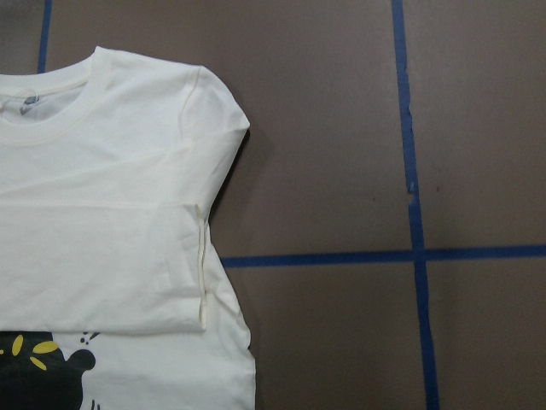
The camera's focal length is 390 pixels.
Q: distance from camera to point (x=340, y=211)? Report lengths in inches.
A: 14 in
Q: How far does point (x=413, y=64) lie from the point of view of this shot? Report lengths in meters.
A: 0.37 m
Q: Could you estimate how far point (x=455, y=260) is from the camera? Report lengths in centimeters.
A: 33 cm
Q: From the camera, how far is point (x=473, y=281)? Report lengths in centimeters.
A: 32 cm
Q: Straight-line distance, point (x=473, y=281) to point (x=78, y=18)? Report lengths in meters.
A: 0.50 m
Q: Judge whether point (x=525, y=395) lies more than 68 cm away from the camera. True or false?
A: false
